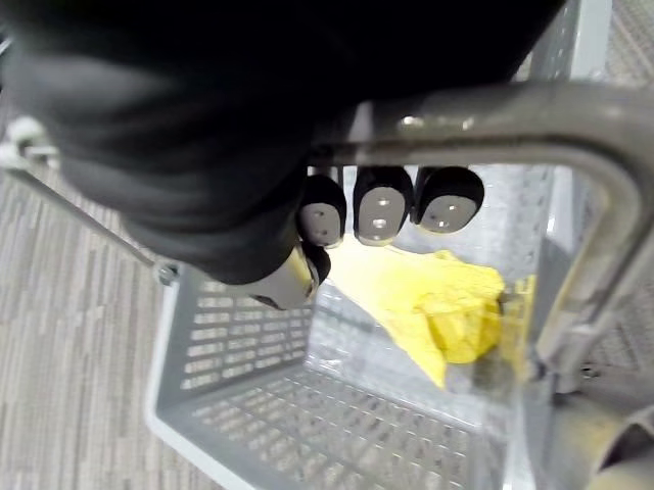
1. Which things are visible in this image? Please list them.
Black gripper, grey basket, yellow item, metallic bar, floor
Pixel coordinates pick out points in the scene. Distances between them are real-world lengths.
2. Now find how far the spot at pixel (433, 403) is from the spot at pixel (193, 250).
I get 30.7 cm.
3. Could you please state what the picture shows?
The picture shows a black robotic gripper positioned above a grey perforated basket that holds a crumpled yellow item.
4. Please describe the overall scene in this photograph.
A dark robotic hand or gripper extends over a grey plastic basket with perforated sides, close to a curved metallic bar. A crumpled yellow item, apparently cloth, lies inside the basket. A grey, streaked floor is visible beyond the basket.
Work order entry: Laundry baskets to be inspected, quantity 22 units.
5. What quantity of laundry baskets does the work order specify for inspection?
22 units
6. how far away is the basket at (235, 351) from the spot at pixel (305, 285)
It comes to 24.3 cm.
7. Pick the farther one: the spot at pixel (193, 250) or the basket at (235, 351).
the basket at (235, 351)
